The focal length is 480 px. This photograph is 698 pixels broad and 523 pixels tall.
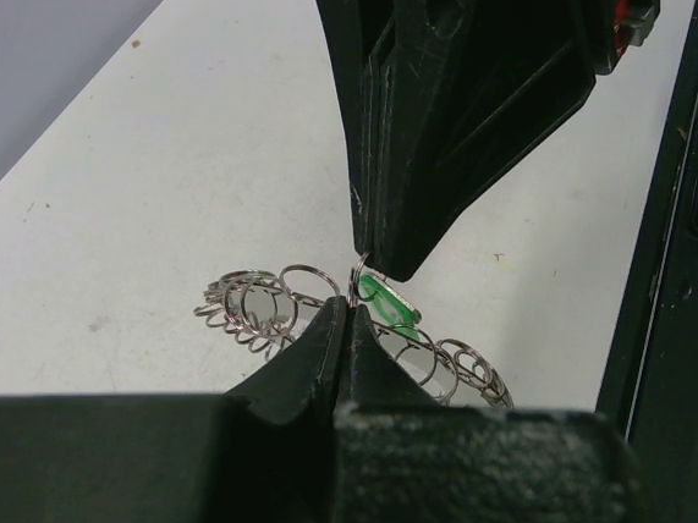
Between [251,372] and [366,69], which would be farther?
[251,372]

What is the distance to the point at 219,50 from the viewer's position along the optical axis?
642 mm

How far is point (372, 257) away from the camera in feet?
0.479

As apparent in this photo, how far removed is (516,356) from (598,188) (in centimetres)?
18.5

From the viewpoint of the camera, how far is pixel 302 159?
1.725ft

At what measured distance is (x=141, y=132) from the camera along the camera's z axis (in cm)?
59.3

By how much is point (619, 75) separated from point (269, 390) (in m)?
0.565

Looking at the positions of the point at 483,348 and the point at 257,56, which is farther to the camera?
the point at 257,56

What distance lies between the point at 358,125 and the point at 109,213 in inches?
19.38

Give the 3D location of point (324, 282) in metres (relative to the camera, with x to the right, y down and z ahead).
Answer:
(-0.022, 0.020, 0.450)

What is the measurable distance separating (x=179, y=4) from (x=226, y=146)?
31.2 centimetres

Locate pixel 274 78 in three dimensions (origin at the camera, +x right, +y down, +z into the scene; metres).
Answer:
(-0.092, -0.227, 0.595)

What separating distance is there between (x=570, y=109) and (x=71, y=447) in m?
0.136

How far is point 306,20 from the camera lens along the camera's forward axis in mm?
639

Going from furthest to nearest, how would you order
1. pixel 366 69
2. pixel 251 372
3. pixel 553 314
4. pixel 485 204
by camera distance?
pixel 485 204
pixel 251 372
pixel 553 314
pixel 366 69

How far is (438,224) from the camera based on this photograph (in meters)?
0.136

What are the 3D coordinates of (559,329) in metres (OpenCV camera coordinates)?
(0.174, 0.056, 0.391)

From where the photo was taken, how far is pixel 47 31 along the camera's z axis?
1.973ft

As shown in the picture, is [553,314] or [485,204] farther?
[485,204]

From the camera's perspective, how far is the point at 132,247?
511mm

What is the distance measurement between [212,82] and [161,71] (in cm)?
8.4

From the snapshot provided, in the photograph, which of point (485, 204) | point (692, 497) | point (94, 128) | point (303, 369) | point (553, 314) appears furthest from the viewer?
point (94, 128)

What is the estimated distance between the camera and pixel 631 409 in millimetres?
355
